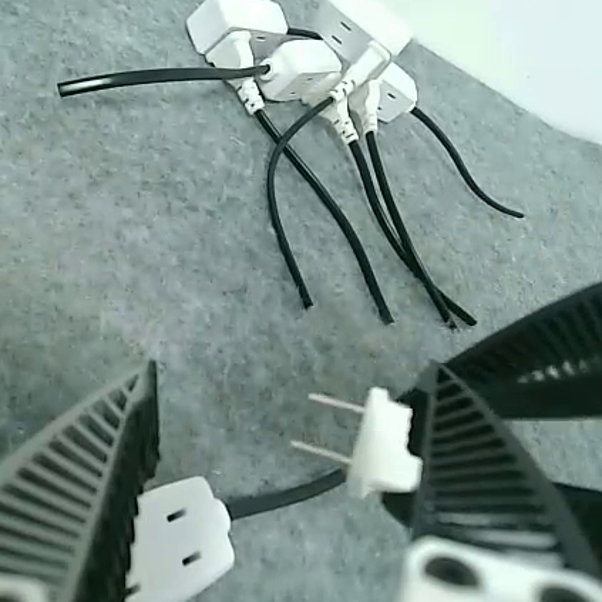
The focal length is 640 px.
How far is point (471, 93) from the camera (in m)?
0.560
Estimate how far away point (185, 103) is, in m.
0.310
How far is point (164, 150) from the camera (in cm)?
28.4
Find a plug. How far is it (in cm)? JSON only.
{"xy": [305, 66], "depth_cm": 34.0}
